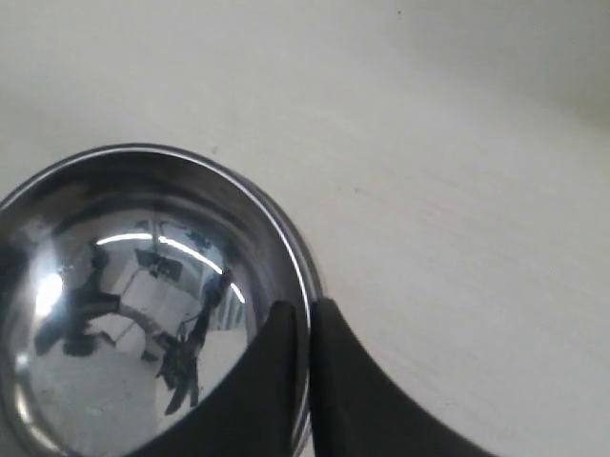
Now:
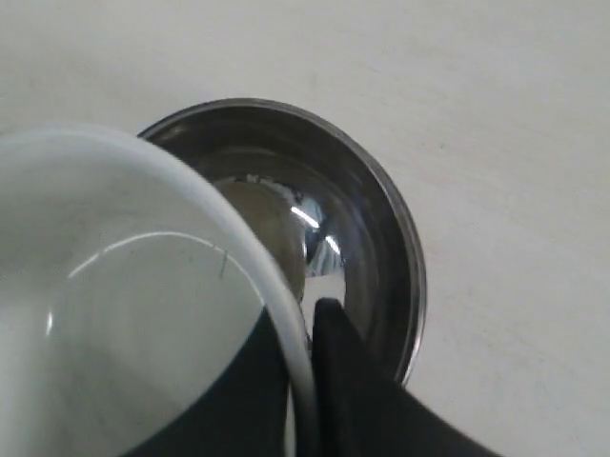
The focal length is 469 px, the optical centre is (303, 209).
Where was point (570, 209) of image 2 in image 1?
[472, 256]
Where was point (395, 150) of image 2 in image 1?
[311, 193]
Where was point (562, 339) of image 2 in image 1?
[465, 384]
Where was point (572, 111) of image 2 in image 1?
[475, 163]
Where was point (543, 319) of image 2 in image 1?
[447, 364]
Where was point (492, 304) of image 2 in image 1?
[400, 349]
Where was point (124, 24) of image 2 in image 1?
[36, 47]
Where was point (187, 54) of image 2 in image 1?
[102, 83]
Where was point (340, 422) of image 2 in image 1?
on the gripper
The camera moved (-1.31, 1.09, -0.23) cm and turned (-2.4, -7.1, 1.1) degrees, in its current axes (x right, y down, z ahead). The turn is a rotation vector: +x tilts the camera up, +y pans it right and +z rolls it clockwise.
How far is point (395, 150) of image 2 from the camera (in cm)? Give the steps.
In image 1: (311, 193)
Lens distortion: small
With the camera's turn undone = (311, 193) rotated by (2.4, 7.1, -1.1) degrees = (369, 172)
Parallax in x = 369 - 395 = -26 px
Pixels from centre = 369 - 303 = 66 px
Depth = (focal length * move right - pixels from centre * move ahead) / parallax = (469 * (-1.31) - 66 * (-0.23)) / (-26) = (-614.39 - (-15.18)) / (-26) = -599.21 / (-26) = 23.0 cm
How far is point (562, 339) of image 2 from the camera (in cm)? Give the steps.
In image 1: (465, 384)
Lens distortion: small
With the camera's turn undone = (465, 384) rotated by (2.4, 7.1, -1.1) degrees = (534, 367)
Parallax in x = 534 - 562 = -28 px
Pixels from centre = 534 - 303 = 231 px
Depth = (focal length * move right - pixels from centre * move ahead) / parallax = (469 * (-1.31) - 231 * (-0.23)) / (-28) = (-614.39 - (-53.13)) / (-28) = -561.26 / (-28) = 20.0 cm
